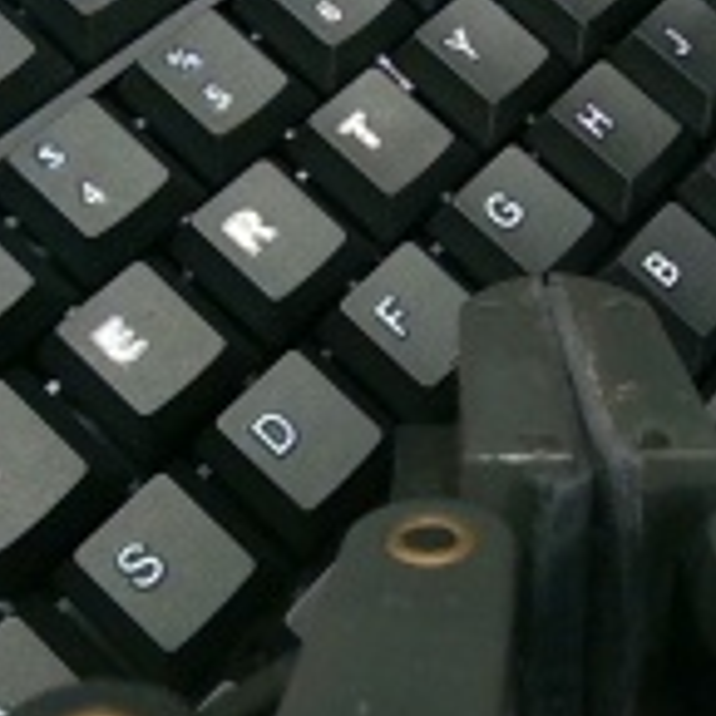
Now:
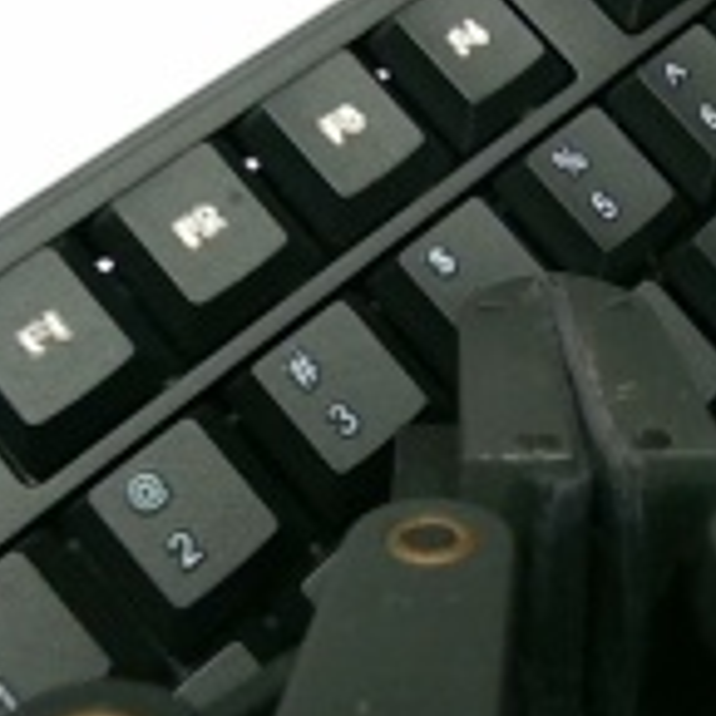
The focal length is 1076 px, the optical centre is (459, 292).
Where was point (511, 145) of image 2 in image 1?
[135, 53]
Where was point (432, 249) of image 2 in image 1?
[41, 147]
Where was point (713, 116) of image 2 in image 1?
[330, 9]
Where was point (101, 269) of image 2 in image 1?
out of view
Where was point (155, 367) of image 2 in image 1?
out of view
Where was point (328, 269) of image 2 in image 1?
out of view
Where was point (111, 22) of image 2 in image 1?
out of view
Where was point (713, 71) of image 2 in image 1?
out of view
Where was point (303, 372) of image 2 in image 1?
out of view
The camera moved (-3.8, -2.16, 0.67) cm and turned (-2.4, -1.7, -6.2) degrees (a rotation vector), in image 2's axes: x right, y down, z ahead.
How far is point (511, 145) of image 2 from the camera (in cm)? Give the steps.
Match in image 1: (135, 53)
Lens distortion: small
Corrected for the turn = (135, 53) rotated by (2.4, 1.7, 6.2) degrees = (196, -25)
Parallax in x = 196 − 511 = -315 px
Pixels from centre = 196 − 459 = -263 px
Depth = (focal length × move right − pixels from centre × move ahead) / parallax = (1076 × (-3.8) − (-263) × 0.67) / (-315) = (-4088.8 − (-176.21)) / (-315) = -3912.59 / (-315) = 12.4 cm
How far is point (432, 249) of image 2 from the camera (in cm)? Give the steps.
Match in image 1: (41, 147)
Lens distortion: small
Corrected for the turn = (41, 147) rotated by (2.4, 1.7, 6.2) degrees = (95, 60)
Parallax in x = 95 − 432 = -337 px
Pixels from centre = 95 − 459 = -364 px
Depth = (focal length × move right − pixels from centre × move ahead) / parallax = (1076 × (-3.8) − (-364) × 0.67) / (-337) = (-4088.8 − (-243.88)) / (-337) = -3844.92 / (-337) = 11.4 cm
